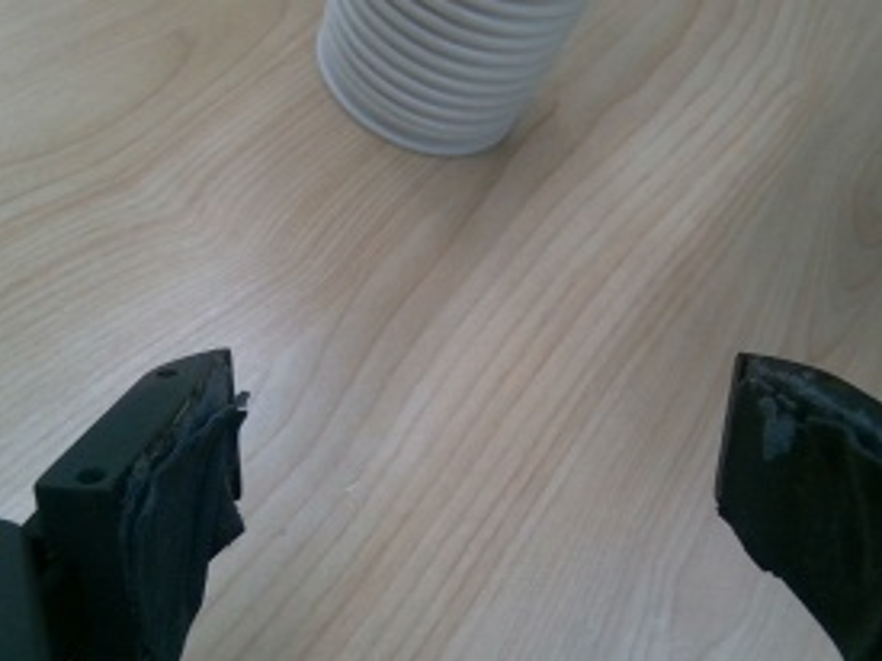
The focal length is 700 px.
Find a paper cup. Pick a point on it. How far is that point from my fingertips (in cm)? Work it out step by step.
Where the fingertips would meet: pixel (469, 431), depth ~ 11.4 cm
Paper cup: pixel (437, 65), depth ~ 19.5 cm
Forward = object depth - fingertip depth = 19.5 - 11.4 = 8.1 cm
Right of the fingertips ~ -0.2 cm
Down from the fingertips ~ -9.7 cm
Straight-line distance = sqrt(forward**2 + right**2 + down**2) = sqrt(8.1**2 + (-0.2)**2 + (-9.7)**2) = 12.6 cm
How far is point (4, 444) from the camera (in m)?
0.15
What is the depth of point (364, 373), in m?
0.18
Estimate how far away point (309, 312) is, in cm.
18.7
